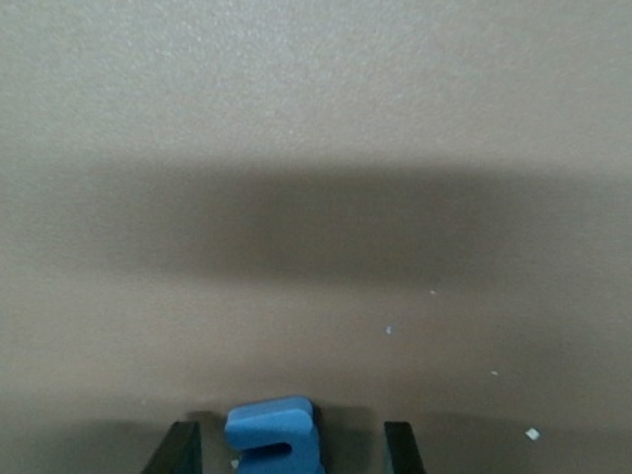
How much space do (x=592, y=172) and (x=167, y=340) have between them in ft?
0.40

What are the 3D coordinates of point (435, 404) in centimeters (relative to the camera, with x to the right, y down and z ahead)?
(3.4, 4.8, 16.4)

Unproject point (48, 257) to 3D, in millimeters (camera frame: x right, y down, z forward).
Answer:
(-70, 5, 153)

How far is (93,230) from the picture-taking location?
0.496 feet

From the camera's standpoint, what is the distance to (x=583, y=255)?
155 millimetres

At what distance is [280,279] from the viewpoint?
15.5cm

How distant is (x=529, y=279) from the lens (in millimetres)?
156

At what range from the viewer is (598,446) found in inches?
6.61

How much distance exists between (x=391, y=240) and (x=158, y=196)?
62 mm

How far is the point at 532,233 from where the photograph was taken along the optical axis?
153 mm

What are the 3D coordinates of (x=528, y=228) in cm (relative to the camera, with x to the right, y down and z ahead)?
(5.7, -0.2, 15.3)

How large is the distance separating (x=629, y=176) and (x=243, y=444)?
4.96 inches

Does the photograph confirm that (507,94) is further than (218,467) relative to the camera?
No

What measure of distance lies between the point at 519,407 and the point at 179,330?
0.10 m

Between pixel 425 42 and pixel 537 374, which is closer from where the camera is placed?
pixel 425 42

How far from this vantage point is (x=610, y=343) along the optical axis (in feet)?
0.53

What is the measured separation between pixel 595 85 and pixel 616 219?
0.118 ft

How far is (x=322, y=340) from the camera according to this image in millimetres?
159

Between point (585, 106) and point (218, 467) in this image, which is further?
point (218, 467)

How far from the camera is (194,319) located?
0.16m

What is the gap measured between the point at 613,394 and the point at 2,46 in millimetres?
188
